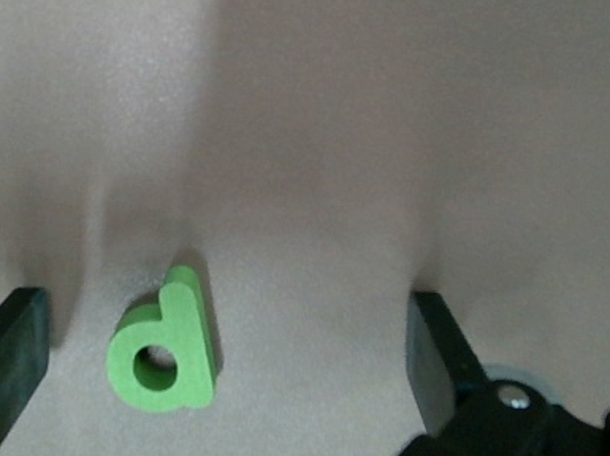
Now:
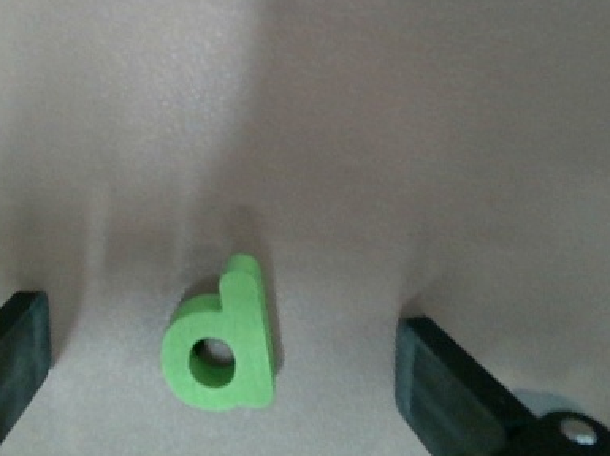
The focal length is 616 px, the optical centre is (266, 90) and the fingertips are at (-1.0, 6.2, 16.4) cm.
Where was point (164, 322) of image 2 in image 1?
[110, 331]
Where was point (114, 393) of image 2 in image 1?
[65, 400]
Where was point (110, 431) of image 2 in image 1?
[62, 435]
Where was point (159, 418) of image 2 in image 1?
[108, 421]
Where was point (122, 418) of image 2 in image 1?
[74, 423]
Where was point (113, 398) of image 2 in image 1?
[63, 405]
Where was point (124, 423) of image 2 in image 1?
[75, 428]
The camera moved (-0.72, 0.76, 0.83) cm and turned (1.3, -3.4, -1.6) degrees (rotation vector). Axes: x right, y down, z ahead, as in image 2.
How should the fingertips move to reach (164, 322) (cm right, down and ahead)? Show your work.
Same point in image 1: (110, 331)
Lens distortion: small
Corrected for the turn = (110, 331) rotated by (-1.3, 3.4, 1.6) degrees = (140, 340)
Parallax in x = 140 − 164 = -24 px
Pixels from centre = 140 − 266 = -126 px
Depth = (focal length × move right − pixels from centre × move ahead) / parallax = (616 × (-0.72) − (-126) × 0.83) / (-24) = (-443.52 − (-104.58)) / (-24) = -338.94 / (-24) = 14.1 cm
Right of the camera = (x − centre x) × depth / focal length = (164 − 266) × 14.1 / 616 = -2.3 cm
Down from the camera = (y − centre y) × depth / focal length = (322 − 90) × 14.1 / 616 = 5.3 cm
Offset = (right, down, depth) − fingertips = (-2.3, 5.3, 14.1) − (-1.0, 6.2, 16.4) = (-1.3, -0.9, -2.3) cm
Between the fingers? maybe
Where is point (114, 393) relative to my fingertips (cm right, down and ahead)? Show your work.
Same point in image 1: (65, 400)
Lens distortion: small
Corrected for the turn = (65, 400) rotated by (-1.3, 3.4, 1.6) degrees = (94, 407)
Parallax in x = 94 − 114 = -20 px
Pixels from centre = 94 − 266 = -172 px
Depth = (focal length × move right − pixels from centre × move ahead) / parallax = (616 × (-0.72) − (-172) × 0.83) / (-20) = (-443.52 − (-142.76)) / (-20) = -300.76 / (-20) = 15.0 cm
Right of the camera = (x − centre x) × depth / focal length = (114 − 266) × 15.0 / 616 = -3.7 cm
Down from the camera = (y − centre y) × depth / focal length = (393 − 90) × 15.0 / 616 = 7.4 cm
Offset = (right, down, depth) − fingertips = (-3.7, 7.4, 15.0) − (-1.0, 6.2, 16.4) = (-2.7, 1.2, -1.4) cm
Between the fingers? maybe
